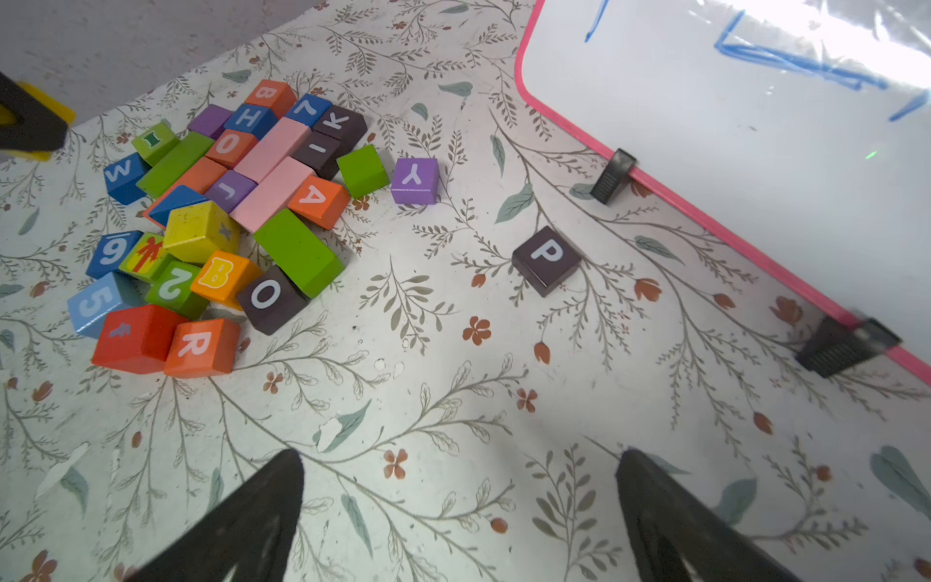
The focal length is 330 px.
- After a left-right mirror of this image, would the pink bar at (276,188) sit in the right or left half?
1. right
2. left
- 1.
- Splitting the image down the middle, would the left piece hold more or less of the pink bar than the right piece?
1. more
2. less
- 1.
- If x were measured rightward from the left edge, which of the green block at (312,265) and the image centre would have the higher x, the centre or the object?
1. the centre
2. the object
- 1.
